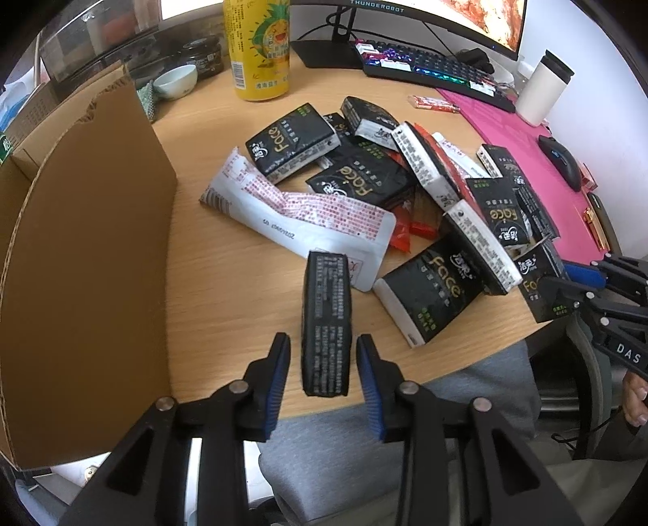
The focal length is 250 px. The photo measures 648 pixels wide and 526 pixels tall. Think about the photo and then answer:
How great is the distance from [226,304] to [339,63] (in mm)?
371

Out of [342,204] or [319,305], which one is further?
[342,204]

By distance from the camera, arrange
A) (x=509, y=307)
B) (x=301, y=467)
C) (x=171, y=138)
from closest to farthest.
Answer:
(x=509, y=307) → (x=171, y=138) → (x=301, y=467)

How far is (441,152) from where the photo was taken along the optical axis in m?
0.179

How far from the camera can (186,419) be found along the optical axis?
0.200 feet

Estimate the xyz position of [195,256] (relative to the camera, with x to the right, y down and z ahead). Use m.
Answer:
(-0.087, -0.013, 0.156)

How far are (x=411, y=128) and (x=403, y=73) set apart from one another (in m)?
0.223

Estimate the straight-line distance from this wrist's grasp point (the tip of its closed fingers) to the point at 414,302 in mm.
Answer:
56

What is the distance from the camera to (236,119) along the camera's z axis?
0.211 meters

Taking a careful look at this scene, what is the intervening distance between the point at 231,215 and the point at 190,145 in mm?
115

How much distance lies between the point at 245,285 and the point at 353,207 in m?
0.082

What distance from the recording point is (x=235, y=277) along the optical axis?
15.3cm

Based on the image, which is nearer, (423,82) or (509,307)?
(509,307)

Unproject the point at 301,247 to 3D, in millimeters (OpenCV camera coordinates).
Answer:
(-12, -17, 145)

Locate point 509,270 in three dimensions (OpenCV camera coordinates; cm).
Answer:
(11.2, -0.3, 11.6)

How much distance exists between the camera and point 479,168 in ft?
0.642

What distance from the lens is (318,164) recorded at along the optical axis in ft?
0.613

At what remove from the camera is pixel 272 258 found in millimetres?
159

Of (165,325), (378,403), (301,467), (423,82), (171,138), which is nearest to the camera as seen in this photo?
(378,403)

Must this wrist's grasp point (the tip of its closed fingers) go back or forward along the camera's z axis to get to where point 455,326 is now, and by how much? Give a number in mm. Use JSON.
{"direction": "forward", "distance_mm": 20}

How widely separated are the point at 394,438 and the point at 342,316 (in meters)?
0.058

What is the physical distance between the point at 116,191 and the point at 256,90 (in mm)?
193

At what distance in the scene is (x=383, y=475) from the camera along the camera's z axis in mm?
206

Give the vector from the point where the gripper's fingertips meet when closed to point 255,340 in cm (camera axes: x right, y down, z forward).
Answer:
(-3.9, 0.4, 1.0)

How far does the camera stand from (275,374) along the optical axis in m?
0.089

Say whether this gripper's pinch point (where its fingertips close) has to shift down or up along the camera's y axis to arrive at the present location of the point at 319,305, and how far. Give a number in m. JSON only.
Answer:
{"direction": "up", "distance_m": 0.021}

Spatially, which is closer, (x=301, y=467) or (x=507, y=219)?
(x=507, y=219)
